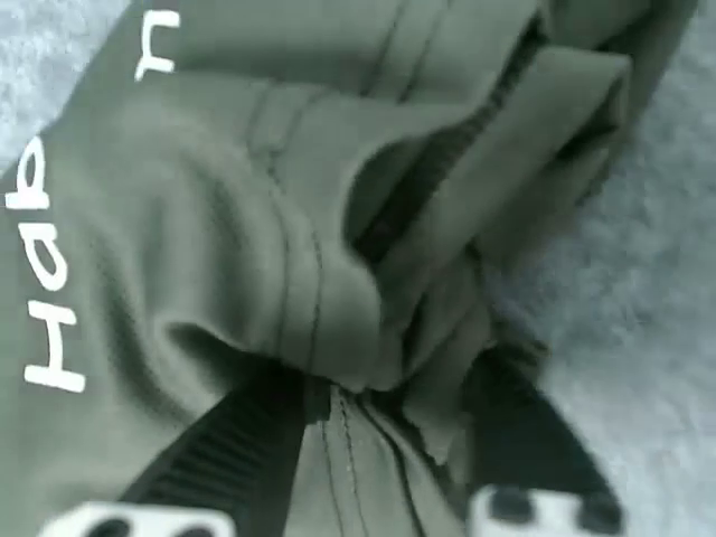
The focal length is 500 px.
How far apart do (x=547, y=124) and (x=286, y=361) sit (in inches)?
2.94

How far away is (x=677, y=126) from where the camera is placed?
4.10 inches

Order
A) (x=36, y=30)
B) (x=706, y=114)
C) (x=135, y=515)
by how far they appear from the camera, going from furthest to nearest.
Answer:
(x=36, y=30) → (x=706, y=114) → (x=135, y=515)

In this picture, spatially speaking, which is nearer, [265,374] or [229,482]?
[229,482]

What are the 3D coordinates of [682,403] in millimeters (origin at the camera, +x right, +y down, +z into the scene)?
(73, 30, 114)

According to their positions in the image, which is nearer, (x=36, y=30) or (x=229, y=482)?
(x=229, y=482)

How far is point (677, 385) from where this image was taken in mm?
113

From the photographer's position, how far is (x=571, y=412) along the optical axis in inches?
4.79

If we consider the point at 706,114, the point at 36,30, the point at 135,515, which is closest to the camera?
the point at 135,515

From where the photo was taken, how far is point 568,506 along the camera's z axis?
0.073 m

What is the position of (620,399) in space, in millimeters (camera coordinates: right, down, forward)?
(61, 30, 118)

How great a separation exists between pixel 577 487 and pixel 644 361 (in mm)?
51

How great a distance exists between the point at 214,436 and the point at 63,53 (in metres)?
0.120

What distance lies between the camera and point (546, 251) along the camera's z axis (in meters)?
0.116

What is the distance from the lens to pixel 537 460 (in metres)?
0.083

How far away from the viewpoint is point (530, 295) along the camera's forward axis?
4.69 inches

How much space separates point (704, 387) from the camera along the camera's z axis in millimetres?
112

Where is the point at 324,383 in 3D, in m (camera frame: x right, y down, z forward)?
(-0.008, 0.027, 0.121)

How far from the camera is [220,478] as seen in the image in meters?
0.085

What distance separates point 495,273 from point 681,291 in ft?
0.129

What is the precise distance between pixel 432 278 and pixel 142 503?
6.8cm

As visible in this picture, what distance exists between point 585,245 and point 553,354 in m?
0.027

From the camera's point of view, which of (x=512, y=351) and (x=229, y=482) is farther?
(x=512, y=351)
